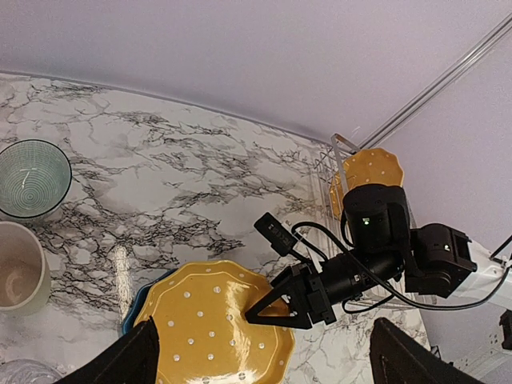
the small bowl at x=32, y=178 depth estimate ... 277 mm
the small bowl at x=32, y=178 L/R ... left
